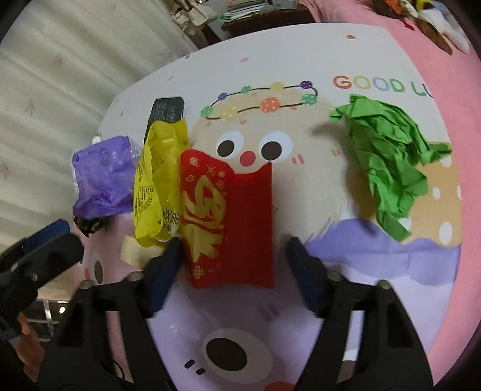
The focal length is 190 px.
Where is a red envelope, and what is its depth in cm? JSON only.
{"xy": [226, 208], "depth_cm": 13.5}
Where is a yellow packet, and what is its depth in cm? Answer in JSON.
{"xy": [156, 185], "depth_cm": 11.6}
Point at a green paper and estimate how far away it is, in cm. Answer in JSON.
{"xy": [388, 141], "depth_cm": 7.3}
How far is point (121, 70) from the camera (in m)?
0.45
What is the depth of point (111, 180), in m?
0.17
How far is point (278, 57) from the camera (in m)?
0.18
